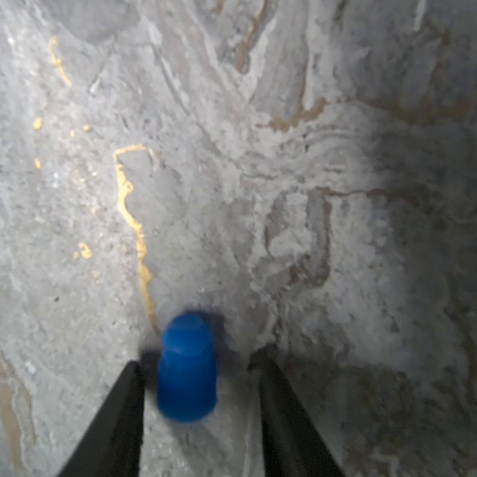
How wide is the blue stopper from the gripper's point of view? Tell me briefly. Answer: My estimate is 0.015 m.
